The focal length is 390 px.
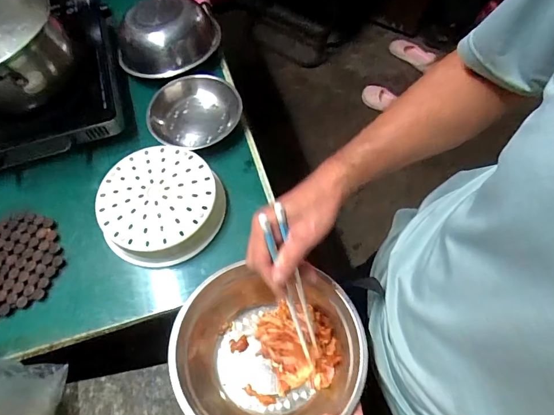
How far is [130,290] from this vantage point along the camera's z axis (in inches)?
23.19

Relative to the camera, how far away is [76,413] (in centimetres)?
53.2

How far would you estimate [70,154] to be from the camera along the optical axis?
0.697 m

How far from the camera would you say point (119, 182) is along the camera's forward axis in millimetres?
631

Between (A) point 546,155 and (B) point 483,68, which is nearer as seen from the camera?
(A) point 546,155

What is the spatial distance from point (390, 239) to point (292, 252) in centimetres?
24.8

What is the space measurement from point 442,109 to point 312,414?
379 millimetres

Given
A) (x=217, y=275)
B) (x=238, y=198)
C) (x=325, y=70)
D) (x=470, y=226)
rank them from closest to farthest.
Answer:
1. (x=470, y=226)
2. (x=217, y=275)
3. (x=238, y=198)
4. (x=325, y=70)

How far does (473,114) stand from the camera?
1.351 feet

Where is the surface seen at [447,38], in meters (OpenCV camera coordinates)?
(0.913, -0.905, 2.123)

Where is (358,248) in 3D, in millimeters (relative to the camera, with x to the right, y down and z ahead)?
(317, 160, 1514)

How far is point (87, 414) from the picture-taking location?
0.530m

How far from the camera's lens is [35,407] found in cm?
47.7

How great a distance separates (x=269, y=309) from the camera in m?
0.554

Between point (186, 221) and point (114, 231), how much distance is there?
11.2 cm

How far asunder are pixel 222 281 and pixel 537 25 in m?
0.423

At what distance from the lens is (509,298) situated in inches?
10.16

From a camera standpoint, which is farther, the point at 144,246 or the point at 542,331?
the point at 144,246

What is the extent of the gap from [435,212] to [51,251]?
1.910 ft

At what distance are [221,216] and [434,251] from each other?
0.344 m

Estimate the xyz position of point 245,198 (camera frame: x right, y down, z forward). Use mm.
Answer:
(-57, -17, 684)

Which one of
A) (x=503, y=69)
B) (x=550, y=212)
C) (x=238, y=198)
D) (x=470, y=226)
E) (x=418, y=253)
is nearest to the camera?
(x=550, y=212)

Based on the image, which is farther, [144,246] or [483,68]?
[144,246]
